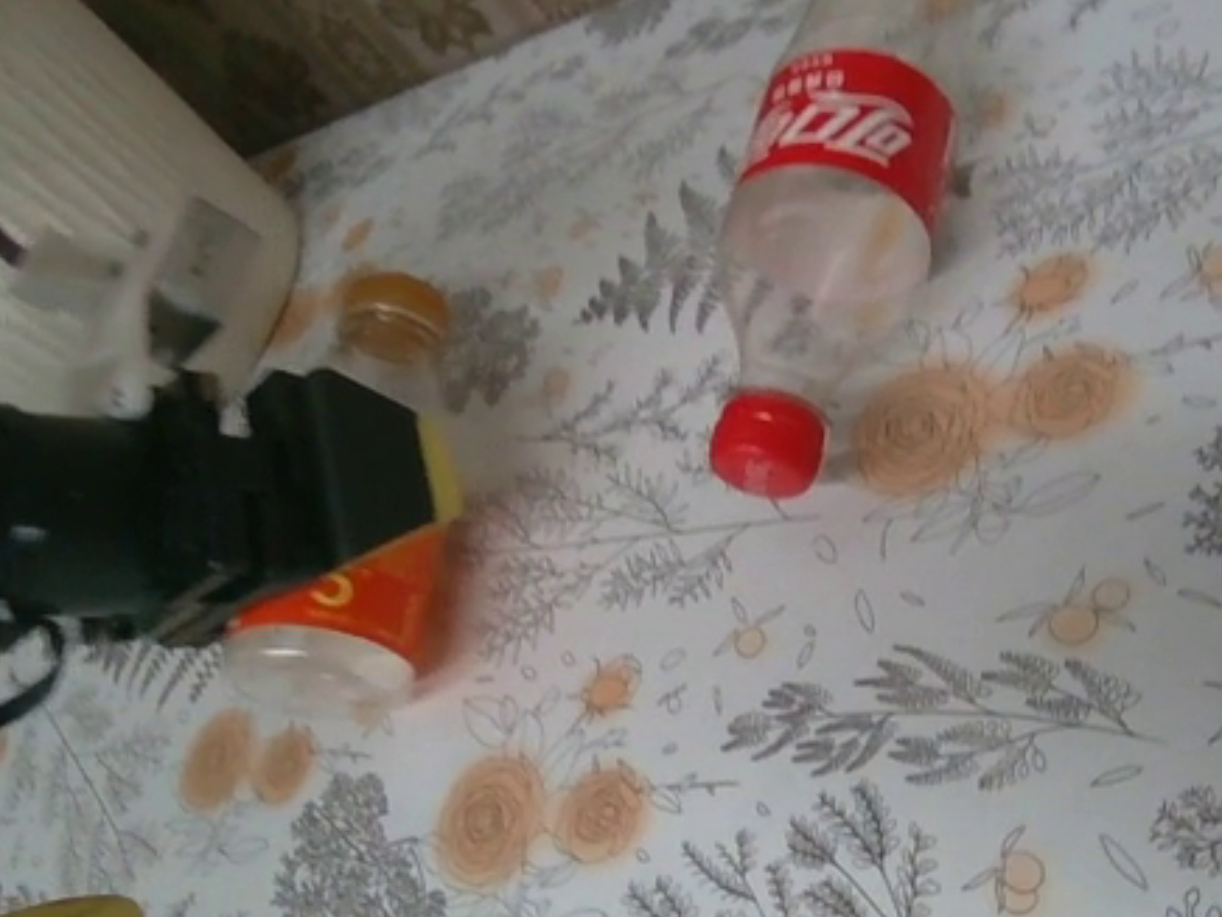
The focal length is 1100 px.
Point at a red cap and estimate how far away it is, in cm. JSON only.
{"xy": [769, 441], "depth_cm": 28.6}
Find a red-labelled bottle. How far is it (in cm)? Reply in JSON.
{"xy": [825, 250], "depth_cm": 30.4}
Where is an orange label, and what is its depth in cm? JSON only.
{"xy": [376, 601], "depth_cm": 34.7}
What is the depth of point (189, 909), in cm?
38.4
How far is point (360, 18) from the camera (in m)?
0.62
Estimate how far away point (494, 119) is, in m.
0.54
